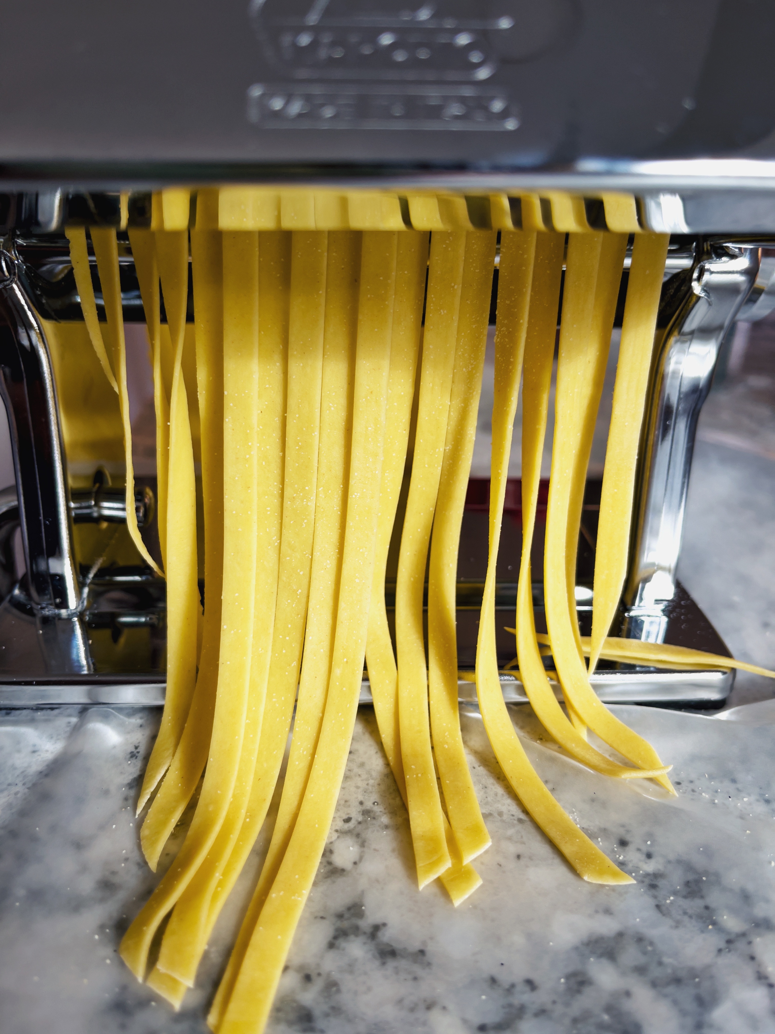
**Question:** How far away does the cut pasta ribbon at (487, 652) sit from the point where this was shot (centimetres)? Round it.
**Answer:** 27 centimetres

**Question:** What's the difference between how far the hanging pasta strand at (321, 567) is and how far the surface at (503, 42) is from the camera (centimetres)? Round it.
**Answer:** 8 centimetres

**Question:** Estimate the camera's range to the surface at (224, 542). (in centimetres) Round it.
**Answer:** 25 centimetres

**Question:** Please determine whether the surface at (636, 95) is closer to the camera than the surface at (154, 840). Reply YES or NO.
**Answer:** YES

